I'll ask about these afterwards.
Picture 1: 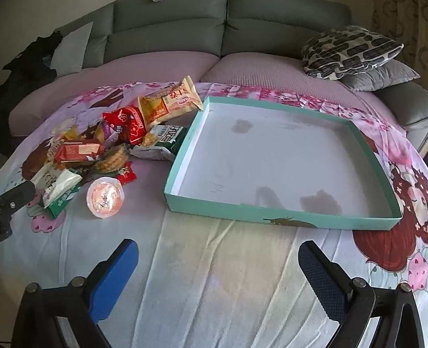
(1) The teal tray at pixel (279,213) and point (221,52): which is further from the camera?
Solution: point (221,52)
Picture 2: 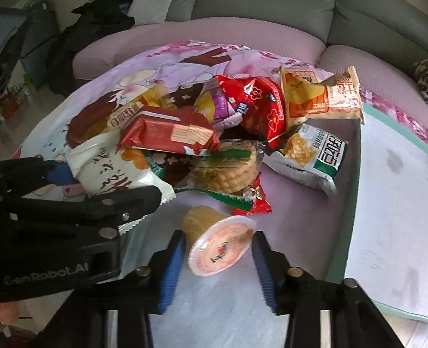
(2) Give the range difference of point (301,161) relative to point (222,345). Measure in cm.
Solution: 5.5
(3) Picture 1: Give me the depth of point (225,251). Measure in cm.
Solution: 17.1
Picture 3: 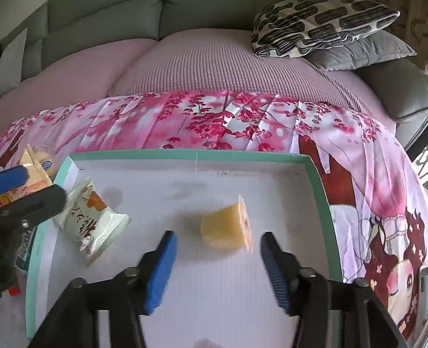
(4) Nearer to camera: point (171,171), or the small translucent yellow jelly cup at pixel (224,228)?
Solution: small translucent yellow jelly cup at pixel (224,228)
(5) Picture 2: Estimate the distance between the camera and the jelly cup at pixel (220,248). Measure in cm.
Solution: 10.9
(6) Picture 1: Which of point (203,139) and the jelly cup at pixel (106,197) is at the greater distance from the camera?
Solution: point (203,139)
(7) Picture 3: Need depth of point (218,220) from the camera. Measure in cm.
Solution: 14.6
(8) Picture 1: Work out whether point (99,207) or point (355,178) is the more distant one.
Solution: point (355,178)
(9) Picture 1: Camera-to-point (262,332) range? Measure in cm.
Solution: 11.4
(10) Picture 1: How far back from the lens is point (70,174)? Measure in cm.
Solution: 19.5
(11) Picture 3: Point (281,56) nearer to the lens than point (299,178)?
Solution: No
